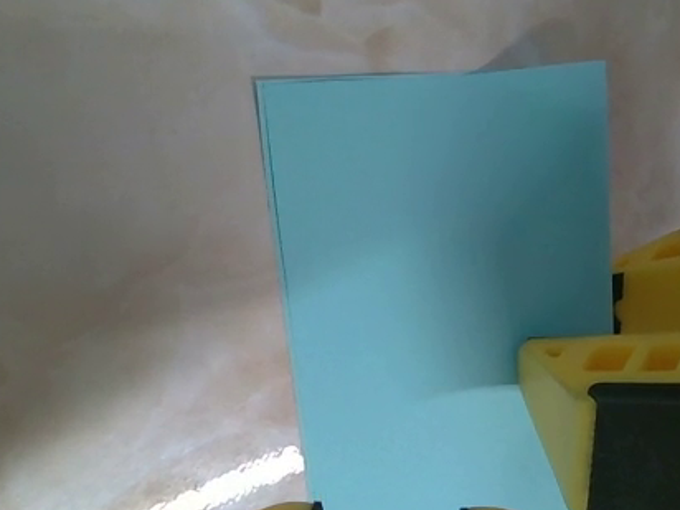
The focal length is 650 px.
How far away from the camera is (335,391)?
5.50 inches

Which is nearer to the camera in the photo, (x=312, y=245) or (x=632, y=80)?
(x=312, y=245)

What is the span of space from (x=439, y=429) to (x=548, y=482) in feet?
0.144

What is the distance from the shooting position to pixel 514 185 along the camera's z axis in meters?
0.157

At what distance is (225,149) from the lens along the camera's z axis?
0.120 metres

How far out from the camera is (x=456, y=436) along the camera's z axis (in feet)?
0.521

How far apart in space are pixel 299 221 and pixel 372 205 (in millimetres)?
18

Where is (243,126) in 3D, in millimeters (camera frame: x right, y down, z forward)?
(-17, -23, 122)

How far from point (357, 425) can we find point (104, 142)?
0.078 metres

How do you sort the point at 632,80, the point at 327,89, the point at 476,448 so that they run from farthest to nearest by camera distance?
1. the point at 632,80
2. the point at 476,448
3. the point at 327,89

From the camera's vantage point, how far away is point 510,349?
0.529 ft

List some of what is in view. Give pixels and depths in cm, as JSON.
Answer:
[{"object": "paper", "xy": [431, 261], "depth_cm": 14.9}]

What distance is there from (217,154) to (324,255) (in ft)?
0.098

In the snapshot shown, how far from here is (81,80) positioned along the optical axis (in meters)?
0.105

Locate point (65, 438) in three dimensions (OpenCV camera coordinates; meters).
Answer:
(-0.045, 0.030, 0.109)

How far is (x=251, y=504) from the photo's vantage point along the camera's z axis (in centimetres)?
13.1

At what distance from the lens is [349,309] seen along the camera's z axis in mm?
139

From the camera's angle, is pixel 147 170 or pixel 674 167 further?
pixel 674 167
